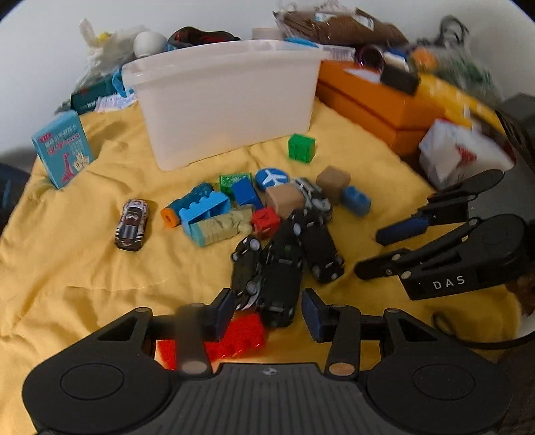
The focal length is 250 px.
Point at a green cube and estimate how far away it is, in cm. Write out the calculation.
Location: (302, 148)
Opposite edges: (287, 146), (315, 150)
Size in the image = sqrt((315 - 287)**2 + (150 - 146)**2) = 28 px
Actual size ~ 3.5 cm
Depth = focal length * actual size / size in the image = 250 * 3.5 / 28 = 31.2 cm
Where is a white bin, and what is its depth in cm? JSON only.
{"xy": [224, 100], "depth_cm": 25.6}
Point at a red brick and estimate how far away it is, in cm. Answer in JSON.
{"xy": [241, 338], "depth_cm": 15.0}
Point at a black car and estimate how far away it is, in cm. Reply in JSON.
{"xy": [281, 284], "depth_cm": 17.0}
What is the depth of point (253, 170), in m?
0.286
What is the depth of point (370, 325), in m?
0.085
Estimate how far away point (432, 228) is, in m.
0.233
